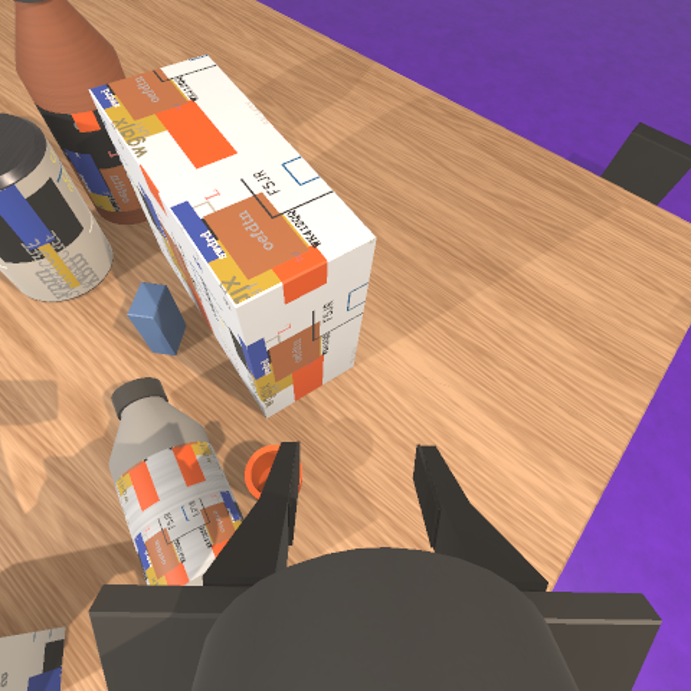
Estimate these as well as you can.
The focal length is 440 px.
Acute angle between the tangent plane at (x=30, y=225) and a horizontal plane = 90°
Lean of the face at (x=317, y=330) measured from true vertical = 0°
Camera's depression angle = 61°
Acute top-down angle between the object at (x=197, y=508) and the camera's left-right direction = 60°
